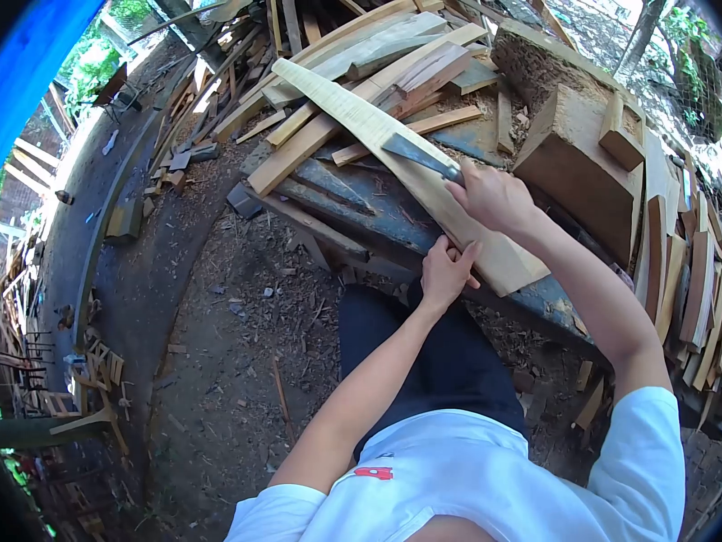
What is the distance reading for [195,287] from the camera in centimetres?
118.8

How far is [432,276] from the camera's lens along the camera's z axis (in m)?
0.39

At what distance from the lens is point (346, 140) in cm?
49.5

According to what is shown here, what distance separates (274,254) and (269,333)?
0.35m

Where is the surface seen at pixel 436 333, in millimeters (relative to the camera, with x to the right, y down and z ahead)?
(147, 123, 522)

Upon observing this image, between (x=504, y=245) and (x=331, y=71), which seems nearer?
(x=504, y=245)

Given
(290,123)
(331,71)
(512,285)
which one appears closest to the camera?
(512,285)

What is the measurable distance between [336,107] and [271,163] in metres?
0.17

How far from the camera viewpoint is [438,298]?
38.0cm

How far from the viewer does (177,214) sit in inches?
50.28

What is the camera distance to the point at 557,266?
246 mm

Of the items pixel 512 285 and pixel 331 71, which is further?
pixel 331 71

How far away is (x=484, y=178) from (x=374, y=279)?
0.79 m

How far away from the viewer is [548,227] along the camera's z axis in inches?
9.90

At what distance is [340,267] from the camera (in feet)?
3.57

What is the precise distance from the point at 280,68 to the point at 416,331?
1.925 ft

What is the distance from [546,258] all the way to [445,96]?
0.43 meters

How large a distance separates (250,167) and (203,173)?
103.1 centimetres

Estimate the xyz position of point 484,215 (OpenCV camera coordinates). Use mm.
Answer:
(153, -69, 315)

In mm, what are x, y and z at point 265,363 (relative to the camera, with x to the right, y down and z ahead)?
(-423, 405, 1124)

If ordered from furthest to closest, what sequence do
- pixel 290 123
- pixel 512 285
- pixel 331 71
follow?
1. pixel 331 71
2. pixel 290 123
3. pixel 512 285

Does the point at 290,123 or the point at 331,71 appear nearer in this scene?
the point at 290,123

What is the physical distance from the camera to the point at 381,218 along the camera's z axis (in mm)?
469
